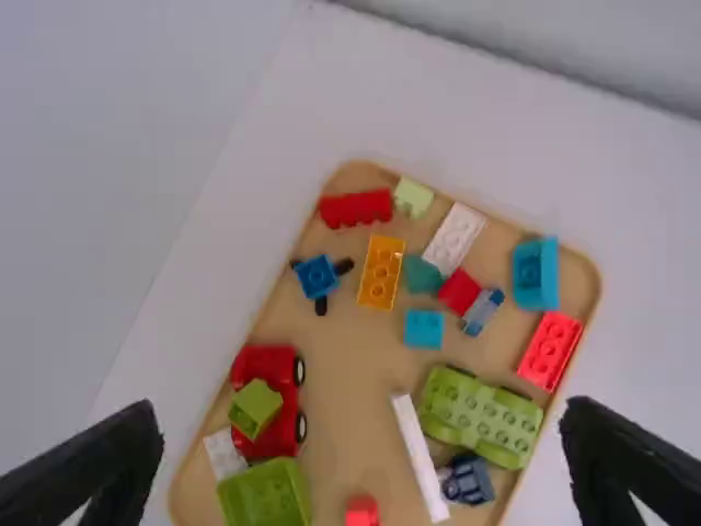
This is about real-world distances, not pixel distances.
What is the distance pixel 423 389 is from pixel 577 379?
13.3cm

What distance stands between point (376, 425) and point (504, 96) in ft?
1.10

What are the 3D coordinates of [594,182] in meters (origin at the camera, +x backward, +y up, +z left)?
(-0.392, 0.078, -0.216)

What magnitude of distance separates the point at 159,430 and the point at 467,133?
1.298 ft

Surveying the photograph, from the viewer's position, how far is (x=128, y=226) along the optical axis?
38.0 cm

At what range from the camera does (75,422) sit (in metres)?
0.42

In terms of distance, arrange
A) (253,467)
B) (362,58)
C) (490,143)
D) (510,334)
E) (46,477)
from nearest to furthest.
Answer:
(46,477) → (253,467) → (510,334) → (490,143) → (362,58)

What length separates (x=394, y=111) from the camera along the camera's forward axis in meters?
0.43

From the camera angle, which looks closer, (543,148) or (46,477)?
(46,477)

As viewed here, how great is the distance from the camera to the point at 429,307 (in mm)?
389

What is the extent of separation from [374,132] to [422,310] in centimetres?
18.5

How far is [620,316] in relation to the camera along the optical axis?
369 millimetres

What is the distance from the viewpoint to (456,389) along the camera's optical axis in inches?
13.87

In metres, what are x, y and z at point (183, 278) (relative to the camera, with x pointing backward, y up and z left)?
(-0.434, -0.012, 0.180)

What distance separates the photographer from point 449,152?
1.363 feet

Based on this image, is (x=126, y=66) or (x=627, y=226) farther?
(x=627, y=226)

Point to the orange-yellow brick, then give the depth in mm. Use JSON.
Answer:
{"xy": [381, 272], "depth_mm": 383}

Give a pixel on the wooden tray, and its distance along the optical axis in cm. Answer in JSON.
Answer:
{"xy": [351, 385], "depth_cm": 38.9}

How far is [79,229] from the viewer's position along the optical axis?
335 millimetres
